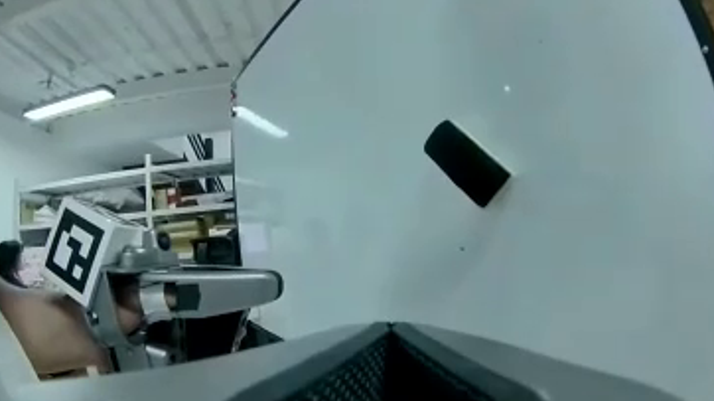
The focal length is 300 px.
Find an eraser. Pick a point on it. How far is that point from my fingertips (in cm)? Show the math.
Where the fingertips would meet: at (377, 314), depth ≈ 10.7 cm
Eraser: at (466, 160), depth ≈ 38.4 cm
Ahead = object depth − fingertip depth = 38.4 − 10.7 = 27.7 cm
Right of the fingertips ≈ 9.9 cm
Down from the fingertips ≈ -7.0 cm
Straight-line distance = √(ahead² + right² + down²) = √(27.7² + 9.9² + (-7.0)²) = 30.2 cm
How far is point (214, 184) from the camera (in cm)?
316.7
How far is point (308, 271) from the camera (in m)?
0.628
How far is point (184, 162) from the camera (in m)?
2.612
